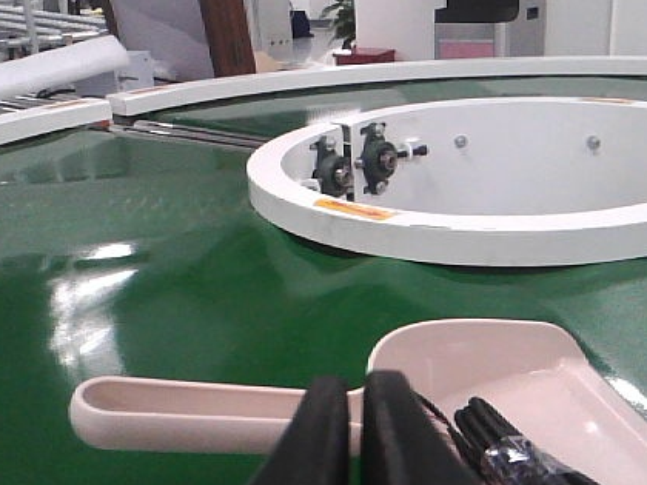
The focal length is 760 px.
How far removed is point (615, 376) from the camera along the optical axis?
457 millimetres

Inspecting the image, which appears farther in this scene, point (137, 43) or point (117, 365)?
point (137, 43)

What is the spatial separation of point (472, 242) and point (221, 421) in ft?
1.195

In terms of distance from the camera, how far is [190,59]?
2086 millimetres

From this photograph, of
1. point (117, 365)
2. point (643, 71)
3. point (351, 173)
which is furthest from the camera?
point (643, 71)

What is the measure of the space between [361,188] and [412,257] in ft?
1.531

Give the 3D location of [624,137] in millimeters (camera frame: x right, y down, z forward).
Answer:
(428, -149, 1069)

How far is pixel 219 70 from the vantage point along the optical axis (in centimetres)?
201.7

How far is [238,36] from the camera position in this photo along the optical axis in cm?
200.9

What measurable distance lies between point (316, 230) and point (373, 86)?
1.067m

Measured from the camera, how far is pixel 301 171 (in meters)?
0.949

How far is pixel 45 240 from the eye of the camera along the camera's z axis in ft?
2.509

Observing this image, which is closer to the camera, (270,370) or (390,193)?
(270,370)

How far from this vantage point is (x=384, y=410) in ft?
0.362

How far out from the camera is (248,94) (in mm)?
1589

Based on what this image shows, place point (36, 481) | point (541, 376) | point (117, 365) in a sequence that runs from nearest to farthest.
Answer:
point (36, 481) < point (541, 376) < point (117, 365)

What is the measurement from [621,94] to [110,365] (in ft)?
3.917

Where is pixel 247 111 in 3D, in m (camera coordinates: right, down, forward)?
(-0.144, -0.246, 1.430)

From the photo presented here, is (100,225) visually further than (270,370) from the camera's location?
Yes

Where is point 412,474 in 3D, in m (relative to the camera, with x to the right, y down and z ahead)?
(0.010, 0.028, 0.090)

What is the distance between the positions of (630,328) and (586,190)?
648mm

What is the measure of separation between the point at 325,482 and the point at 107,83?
1.892m

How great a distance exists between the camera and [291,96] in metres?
1.571
